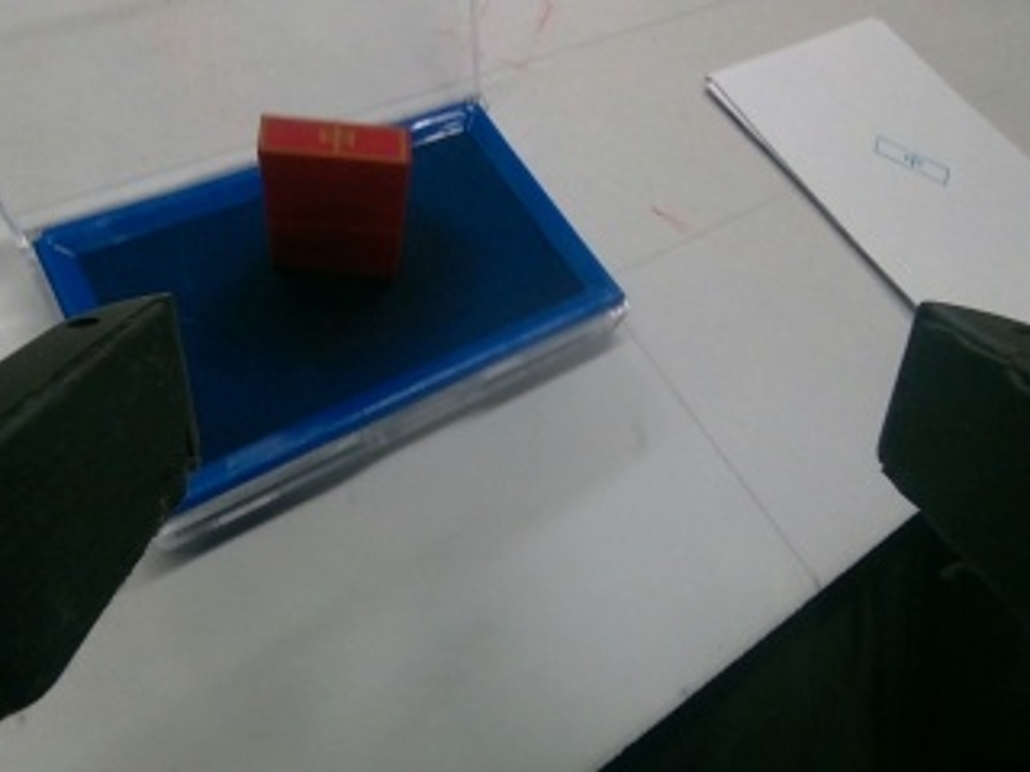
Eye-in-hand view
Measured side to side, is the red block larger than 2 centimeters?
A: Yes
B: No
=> A
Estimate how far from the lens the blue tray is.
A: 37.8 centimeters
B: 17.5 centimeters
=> B
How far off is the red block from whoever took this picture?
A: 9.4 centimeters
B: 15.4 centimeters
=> B
